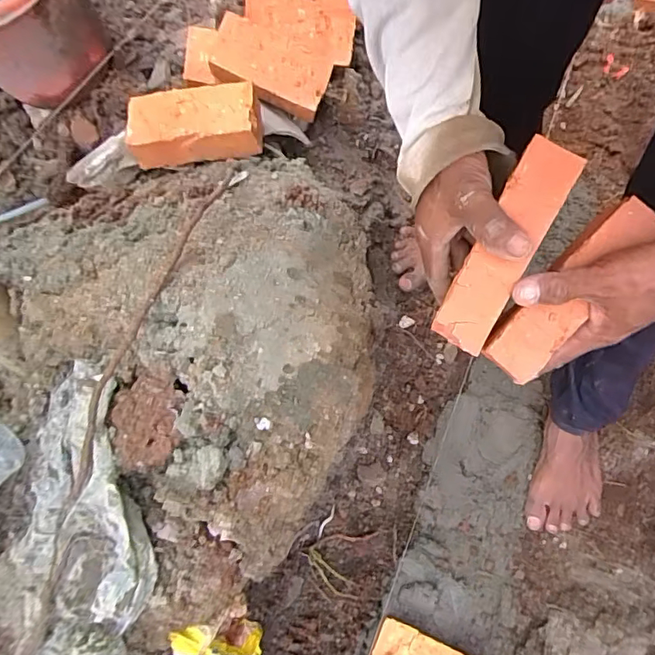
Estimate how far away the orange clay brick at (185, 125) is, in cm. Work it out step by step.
Opposite edges: (125, 134), (260, 117)
True span ~ 16.9 cm
Apparent span = sqrt((260 - 125)**2 + (134 - 117)**2) = 136 px
Focal length ~ 500 px
Distance = focal length * true span / apparent span = 500 * 16.9 / 136 = 62.1 cm
